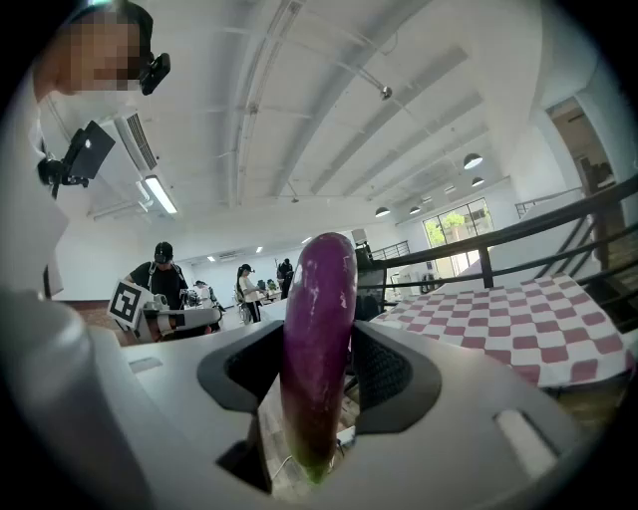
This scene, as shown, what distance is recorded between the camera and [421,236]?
541.0cm

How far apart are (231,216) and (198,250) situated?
51.46 inches

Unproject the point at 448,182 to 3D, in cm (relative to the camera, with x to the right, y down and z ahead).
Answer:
(485.8, -257.5, 439.0)

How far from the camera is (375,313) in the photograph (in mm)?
1098

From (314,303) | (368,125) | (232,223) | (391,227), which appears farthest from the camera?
(391,227)

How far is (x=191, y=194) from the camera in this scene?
113.93 inches

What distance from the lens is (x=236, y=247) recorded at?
12.598 feet

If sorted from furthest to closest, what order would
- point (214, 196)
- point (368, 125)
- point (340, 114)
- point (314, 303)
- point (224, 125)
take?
point (214, 196) > point (368, 125) > point (340, 114) > point (224, 125) > point (314, 303)

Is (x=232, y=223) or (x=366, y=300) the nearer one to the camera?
(x=366, y=300)

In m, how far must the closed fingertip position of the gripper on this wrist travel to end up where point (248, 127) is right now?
2.850

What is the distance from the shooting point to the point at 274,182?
3.839 metres

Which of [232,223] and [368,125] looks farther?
[232,223]

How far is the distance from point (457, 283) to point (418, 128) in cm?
419.8

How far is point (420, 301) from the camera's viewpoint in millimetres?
835

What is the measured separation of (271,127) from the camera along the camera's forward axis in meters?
2.176

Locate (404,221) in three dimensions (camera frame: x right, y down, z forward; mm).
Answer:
(3589, -1239, 5842)

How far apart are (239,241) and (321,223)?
104.85 inches

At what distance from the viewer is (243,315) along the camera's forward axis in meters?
2.727

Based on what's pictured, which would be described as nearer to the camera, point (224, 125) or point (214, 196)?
point (224, 125)

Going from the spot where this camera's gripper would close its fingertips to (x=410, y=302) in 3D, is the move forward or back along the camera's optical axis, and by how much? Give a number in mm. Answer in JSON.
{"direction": "forward", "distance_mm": 775}

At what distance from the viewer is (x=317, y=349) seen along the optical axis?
7.8 cm

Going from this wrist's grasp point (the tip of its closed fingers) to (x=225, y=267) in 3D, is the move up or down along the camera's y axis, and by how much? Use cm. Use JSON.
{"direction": "down", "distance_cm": 57.8}

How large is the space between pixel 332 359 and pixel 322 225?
5.103 m

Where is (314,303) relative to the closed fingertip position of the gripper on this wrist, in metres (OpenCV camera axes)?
(0.004, -0.023, -0.022)

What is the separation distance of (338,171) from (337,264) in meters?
4.833

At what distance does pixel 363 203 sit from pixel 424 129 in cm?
356.2

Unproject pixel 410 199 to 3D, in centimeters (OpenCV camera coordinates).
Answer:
(393.4, -221.9, 578.9)
